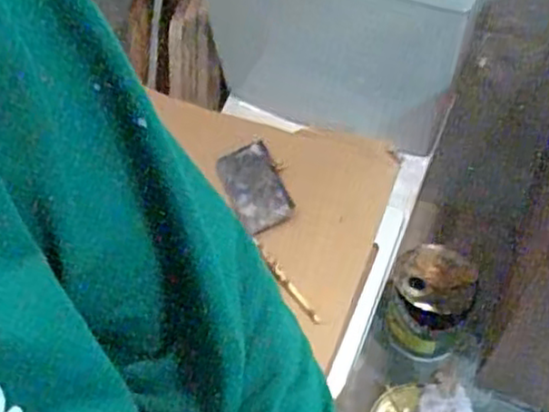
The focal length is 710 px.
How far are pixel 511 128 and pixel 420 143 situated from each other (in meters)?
0.157

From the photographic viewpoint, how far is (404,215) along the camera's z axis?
1.068 meters

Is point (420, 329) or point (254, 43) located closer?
point (254, 43)

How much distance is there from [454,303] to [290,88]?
17.52 inches

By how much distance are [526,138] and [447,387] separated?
0.417 m

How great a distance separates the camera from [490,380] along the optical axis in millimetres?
1255

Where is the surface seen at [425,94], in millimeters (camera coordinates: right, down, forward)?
(226, -165, 1061)

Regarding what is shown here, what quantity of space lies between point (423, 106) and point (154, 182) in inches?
33.32

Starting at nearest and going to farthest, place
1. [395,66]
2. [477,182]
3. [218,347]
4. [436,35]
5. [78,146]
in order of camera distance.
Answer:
[78,146], [218,347], [436,35], [395,66], [477,182]

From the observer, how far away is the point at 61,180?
0.301 meters

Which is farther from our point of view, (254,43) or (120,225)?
(254,43)

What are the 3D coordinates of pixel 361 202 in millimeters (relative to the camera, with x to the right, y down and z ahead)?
(118, -4, 957)

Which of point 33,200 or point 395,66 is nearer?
point 33,200

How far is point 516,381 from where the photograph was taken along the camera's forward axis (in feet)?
4.058

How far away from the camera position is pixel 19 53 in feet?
0.917

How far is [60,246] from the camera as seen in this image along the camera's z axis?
1.027 ft

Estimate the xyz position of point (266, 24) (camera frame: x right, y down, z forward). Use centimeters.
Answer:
(-0.7, -25.6, 105.1)

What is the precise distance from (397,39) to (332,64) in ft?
0.428

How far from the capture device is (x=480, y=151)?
116.2 cm

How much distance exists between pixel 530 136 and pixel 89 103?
3.118 ft

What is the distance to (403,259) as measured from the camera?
1.237 metres

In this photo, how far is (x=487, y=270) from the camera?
1.174m

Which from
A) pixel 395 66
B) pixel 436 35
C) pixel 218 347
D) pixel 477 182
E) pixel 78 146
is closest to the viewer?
pixel 78 146
